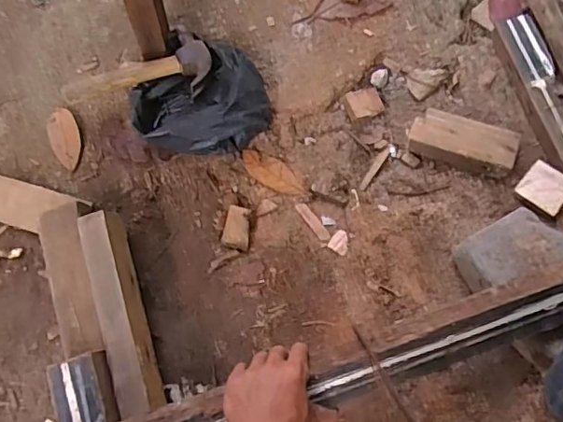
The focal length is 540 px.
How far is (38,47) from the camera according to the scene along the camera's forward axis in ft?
2.759

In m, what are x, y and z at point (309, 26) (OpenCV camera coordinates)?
(0.044, -0.288, 0.841)

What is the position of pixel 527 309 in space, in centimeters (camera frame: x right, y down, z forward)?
(26.7, 10.7, 59.0)

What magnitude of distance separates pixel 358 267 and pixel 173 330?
263 mm

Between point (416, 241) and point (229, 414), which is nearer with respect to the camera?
point (229, 414)

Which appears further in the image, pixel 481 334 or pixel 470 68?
pixel 470 68

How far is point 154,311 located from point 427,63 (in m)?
0.540

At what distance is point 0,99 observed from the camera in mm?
813

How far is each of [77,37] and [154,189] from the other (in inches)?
11.38

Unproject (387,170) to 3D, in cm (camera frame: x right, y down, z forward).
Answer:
(15.5, -5.9, 78.5)

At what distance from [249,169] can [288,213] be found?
3.49 inches

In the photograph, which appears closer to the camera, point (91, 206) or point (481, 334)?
point (481, 334)

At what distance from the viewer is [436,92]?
0.812 metres

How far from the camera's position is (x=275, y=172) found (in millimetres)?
791

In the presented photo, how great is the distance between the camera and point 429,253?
2.402 ft

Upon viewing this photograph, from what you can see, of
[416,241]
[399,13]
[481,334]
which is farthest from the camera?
[399,13]

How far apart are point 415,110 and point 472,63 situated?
113 mm

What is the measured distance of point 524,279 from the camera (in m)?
0.605

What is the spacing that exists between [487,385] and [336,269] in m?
0.236

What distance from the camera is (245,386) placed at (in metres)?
0.532

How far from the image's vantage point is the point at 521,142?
777 mm

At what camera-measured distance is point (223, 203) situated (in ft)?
2.518

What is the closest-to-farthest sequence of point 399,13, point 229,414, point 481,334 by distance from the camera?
point 229,414 → point 481,334 → point 399,13
